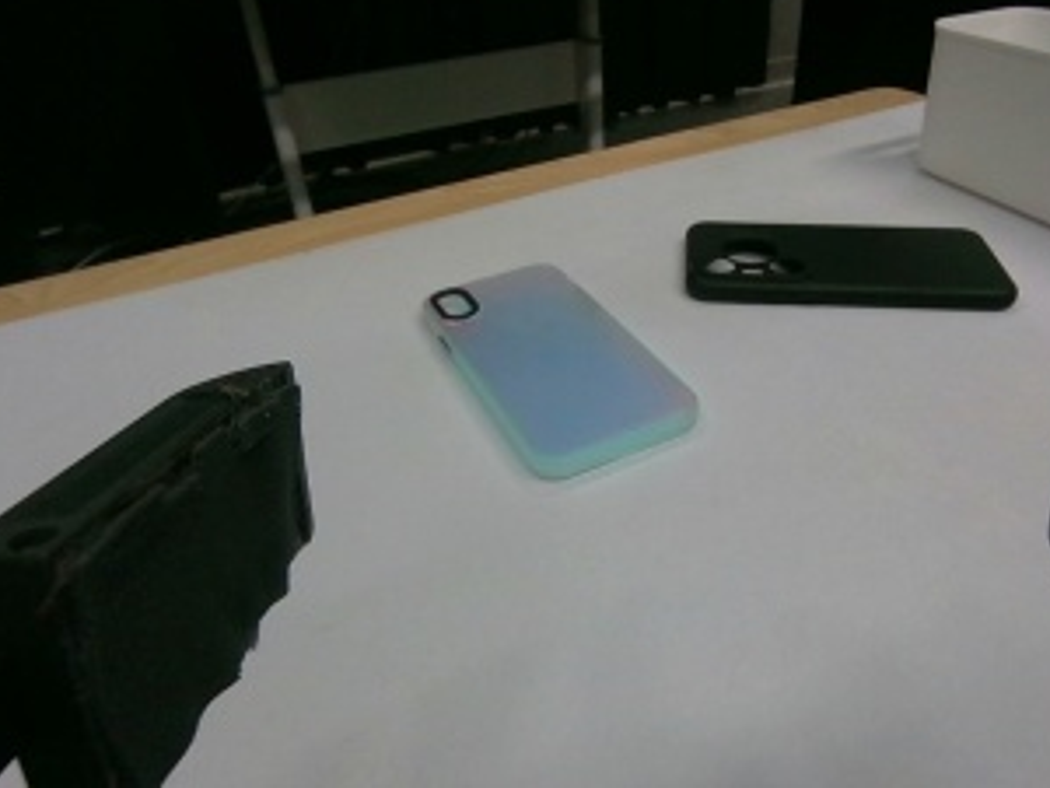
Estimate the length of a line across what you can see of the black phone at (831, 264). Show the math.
Physical span ≈ 16.3 cm
Opposite edges: (686, 260), (1005, 270)
Span in the image = √((1005 − 686)² + (270 − 260)²) = 319 px
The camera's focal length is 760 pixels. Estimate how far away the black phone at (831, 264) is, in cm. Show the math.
Depth = focal length × physical span ÷ span in the image = 760 × 16.3 ÷ 319 = 38.8 cm
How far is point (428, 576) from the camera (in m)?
0.246
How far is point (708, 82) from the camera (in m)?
2.642
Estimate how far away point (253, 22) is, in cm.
145.7
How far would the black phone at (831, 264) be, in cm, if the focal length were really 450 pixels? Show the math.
Depth = focal length × physical span ÷ span in the image = 450 × 16.3 ÷ 319 = 23.0 cm
